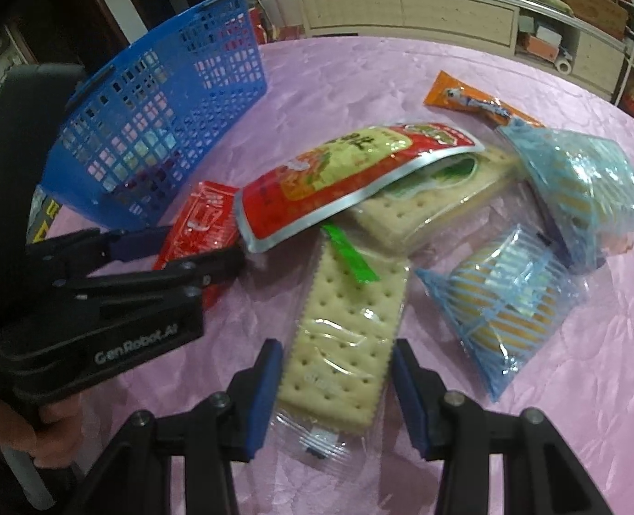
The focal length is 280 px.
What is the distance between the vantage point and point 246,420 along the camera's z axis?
6.8cm

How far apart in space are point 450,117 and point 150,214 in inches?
9.39

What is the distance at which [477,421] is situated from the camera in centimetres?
5.7

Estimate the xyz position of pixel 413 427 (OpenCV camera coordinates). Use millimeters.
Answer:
(29, 53, 72)

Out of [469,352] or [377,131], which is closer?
[469,352]

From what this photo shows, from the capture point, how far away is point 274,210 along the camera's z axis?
138 millimetres

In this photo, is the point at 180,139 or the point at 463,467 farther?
the point at 180,139

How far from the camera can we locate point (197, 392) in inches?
4.76

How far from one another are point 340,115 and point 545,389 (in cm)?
21.7

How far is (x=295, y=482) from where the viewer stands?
0.092 m

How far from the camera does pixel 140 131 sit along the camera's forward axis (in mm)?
159

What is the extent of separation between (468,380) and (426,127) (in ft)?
0.436

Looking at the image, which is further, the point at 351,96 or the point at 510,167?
the point at 351,96

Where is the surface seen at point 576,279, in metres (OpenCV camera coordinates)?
(0.131, 0.009, 0.097)

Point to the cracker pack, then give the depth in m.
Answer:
[344,333], 0.112 m

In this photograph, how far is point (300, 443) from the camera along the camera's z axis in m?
0.101

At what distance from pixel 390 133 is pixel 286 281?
95mm

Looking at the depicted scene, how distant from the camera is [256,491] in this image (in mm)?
93
